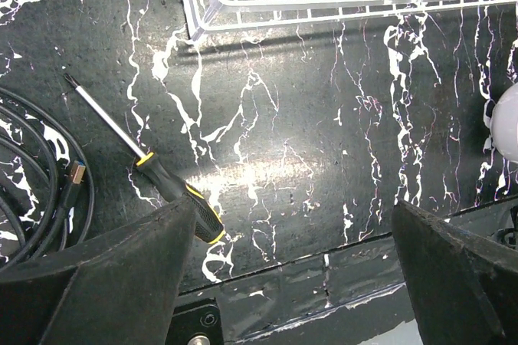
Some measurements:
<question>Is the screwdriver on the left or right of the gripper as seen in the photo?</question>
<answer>left</answer>
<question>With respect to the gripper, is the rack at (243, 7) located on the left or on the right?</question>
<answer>left</answer>
